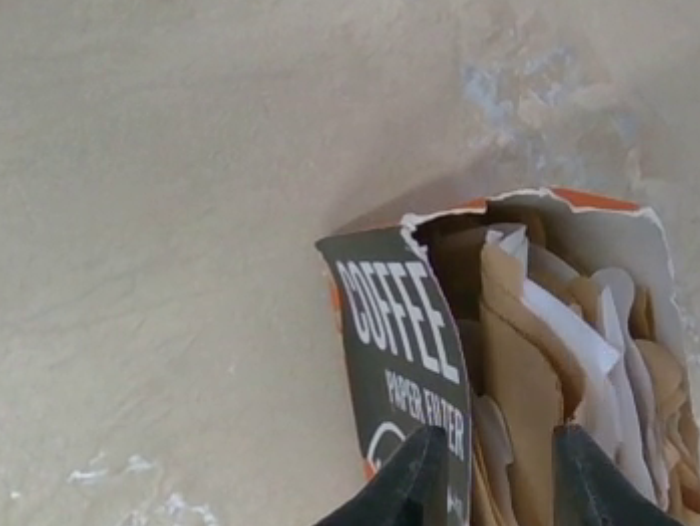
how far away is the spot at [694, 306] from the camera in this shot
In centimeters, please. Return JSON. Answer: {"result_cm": 31.4}
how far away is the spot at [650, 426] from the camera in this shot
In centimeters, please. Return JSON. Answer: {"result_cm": 17.1}
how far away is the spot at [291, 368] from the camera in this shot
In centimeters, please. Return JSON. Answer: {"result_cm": 31.0}
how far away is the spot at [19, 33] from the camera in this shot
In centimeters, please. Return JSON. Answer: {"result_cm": 30.4}
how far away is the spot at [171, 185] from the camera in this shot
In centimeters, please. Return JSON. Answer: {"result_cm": 30.7}
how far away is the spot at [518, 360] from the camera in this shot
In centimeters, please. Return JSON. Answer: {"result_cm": 17.0}
